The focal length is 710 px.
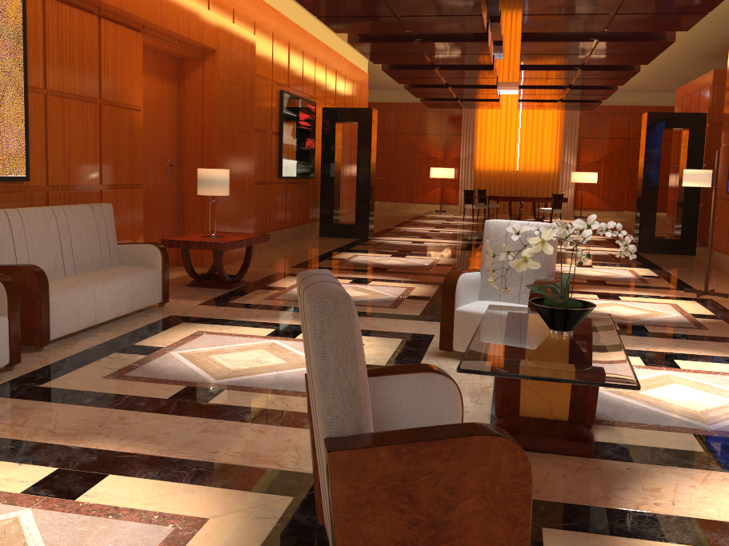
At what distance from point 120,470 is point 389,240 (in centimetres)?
1077

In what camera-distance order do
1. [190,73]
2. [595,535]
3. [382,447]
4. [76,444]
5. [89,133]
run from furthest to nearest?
1. [190,73]
2. [89,133]
3. [76,444]
4. [595,535]
5. [382,447]

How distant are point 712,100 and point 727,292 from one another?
7086 millimetres

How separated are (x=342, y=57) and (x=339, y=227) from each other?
4.34 meters

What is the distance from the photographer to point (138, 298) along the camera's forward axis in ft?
19.7

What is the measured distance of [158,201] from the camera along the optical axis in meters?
8.61

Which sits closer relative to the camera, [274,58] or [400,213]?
[274,58]

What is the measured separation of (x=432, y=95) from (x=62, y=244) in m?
13.6

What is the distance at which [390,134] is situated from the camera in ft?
81.5

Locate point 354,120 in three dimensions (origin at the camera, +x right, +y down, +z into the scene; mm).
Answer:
(-182, -2905, 13390)

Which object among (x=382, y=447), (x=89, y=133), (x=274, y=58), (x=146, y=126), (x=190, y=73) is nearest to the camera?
(x=382, y=447)

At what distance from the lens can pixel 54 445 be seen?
3287mm

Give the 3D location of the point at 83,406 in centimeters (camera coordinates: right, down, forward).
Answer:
(-149, 71, 382)

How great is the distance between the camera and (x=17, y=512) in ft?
8.74

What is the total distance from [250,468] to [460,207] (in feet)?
72.2

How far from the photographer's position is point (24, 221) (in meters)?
5.27

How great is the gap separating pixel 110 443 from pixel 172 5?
5661 millimetres

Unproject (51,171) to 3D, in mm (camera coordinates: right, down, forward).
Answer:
(-2651, -863, 6023)

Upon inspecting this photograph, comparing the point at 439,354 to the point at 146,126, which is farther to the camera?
the point at 146,126

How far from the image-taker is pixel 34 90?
576cm

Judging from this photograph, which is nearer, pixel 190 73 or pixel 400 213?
pixel 190 73

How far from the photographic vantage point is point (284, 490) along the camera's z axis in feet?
9.51

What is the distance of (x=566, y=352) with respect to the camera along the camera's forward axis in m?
3.27
